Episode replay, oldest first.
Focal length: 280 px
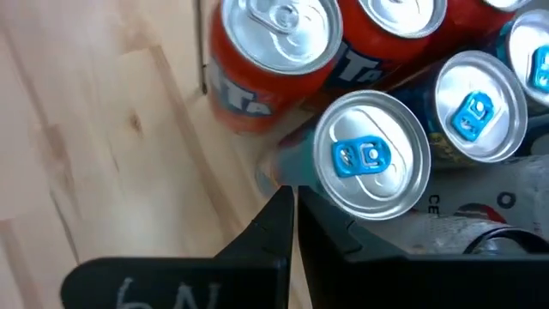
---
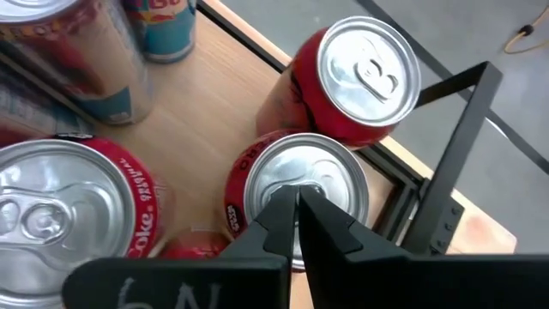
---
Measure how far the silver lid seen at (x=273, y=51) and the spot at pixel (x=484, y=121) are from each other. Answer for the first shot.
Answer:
roughly 3.9in
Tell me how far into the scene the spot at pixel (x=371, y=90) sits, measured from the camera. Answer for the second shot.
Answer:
roughly 4.8in
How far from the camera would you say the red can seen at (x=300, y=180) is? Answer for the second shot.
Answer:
roughly 4.3in
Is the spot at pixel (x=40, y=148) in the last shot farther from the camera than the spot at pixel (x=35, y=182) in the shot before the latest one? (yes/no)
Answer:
no
